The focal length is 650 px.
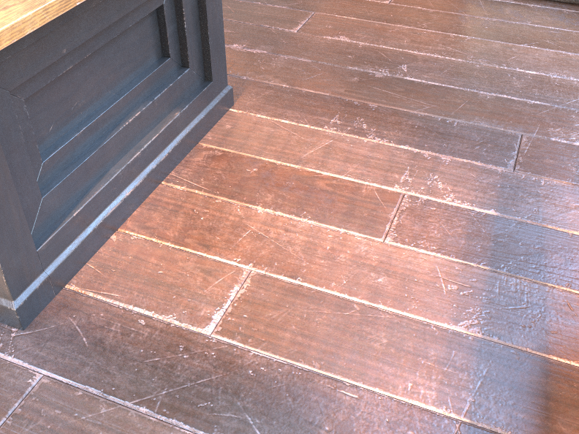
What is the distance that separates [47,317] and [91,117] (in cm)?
73

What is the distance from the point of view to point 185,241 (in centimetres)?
245

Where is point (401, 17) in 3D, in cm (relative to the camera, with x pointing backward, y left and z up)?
(-404, -71, 126)

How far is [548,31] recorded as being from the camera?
3.87 metres

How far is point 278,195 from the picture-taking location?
8.75 feet

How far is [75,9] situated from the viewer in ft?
6.52

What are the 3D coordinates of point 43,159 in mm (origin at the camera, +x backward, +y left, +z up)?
(-2165, 824, 193)

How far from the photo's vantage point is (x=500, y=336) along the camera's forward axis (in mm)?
2107

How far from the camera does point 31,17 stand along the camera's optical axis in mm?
1651

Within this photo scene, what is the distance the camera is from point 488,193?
2.67 meters

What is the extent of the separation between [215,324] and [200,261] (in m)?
0.30

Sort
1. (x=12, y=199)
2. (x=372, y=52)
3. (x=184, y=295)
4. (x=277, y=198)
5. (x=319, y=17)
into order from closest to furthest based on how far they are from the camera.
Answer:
1. (x=12, y=199)
2. (x=184, y=295)
3. (x=277, y=198)
4. (x=372, y=52)
5. (x=319, y=17)

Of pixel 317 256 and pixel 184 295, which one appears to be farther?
pixel 317 256

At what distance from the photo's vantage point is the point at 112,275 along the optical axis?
7.62 feet

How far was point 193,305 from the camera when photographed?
2212 millimetres

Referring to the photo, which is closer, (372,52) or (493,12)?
(372,52)

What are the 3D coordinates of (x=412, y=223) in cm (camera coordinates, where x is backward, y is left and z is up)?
(-253, -48, -3)

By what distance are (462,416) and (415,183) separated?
1.11 meters

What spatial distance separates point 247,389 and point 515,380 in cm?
81

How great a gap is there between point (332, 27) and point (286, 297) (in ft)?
7.32

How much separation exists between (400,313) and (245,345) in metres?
0.53

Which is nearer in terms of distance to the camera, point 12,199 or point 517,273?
point 12,199

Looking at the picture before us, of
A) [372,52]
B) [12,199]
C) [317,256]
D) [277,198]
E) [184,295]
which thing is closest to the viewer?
[12,199]
